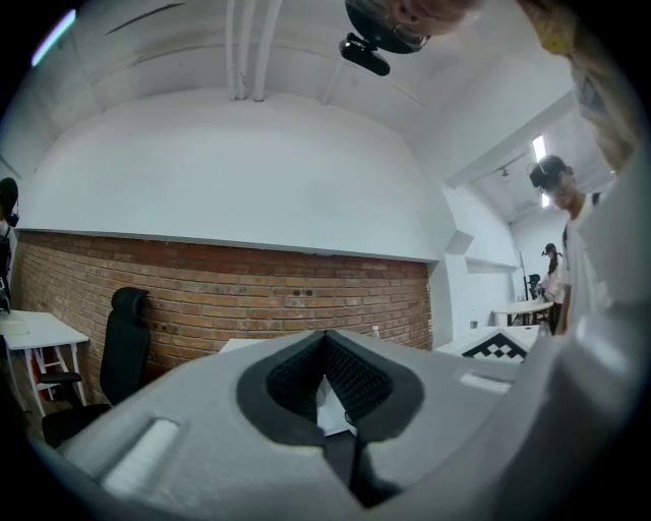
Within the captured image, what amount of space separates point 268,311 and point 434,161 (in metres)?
1.98

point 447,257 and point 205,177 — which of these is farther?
point 447,257

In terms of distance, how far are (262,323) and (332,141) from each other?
135.6cm

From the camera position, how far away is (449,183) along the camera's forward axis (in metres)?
1.18

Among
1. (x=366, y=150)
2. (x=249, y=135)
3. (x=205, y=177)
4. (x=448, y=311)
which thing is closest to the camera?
(x=205, y=177)

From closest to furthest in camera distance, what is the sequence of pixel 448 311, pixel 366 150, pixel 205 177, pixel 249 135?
pixel 205 177
pixel 249 135
pixel 448 311
pixel 366 150

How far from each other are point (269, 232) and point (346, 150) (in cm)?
92.9

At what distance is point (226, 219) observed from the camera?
663 mm

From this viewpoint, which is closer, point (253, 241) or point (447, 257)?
point (253, 241)

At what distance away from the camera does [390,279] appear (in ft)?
3.53

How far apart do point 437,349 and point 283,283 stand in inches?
44.81

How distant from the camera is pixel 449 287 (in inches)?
41.37

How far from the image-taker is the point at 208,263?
70.2 centimetres

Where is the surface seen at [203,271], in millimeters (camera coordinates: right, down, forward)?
(-648, 68, 686)

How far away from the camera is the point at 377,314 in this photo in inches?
38.17

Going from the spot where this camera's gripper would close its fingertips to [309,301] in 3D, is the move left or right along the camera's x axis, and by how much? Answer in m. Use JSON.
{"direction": "left", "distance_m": 0.101}

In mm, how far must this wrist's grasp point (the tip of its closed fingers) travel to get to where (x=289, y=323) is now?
755

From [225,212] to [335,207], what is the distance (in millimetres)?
603

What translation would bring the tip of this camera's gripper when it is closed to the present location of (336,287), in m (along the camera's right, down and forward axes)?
(0.052, 0.124, 0.807)

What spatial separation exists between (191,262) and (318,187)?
2.763 ft

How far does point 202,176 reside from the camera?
0.66 metres

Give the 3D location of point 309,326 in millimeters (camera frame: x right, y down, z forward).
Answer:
(-92, 377, 807)

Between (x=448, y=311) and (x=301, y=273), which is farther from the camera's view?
(x=448, y=311)

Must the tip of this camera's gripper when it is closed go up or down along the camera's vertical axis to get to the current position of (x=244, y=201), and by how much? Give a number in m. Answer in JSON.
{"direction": "up", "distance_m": 0.345}

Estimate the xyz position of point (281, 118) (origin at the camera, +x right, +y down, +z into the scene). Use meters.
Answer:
(-0.361, -1.121, 0.949)

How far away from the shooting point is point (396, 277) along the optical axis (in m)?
1.10

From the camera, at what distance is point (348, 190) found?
0.96 meters
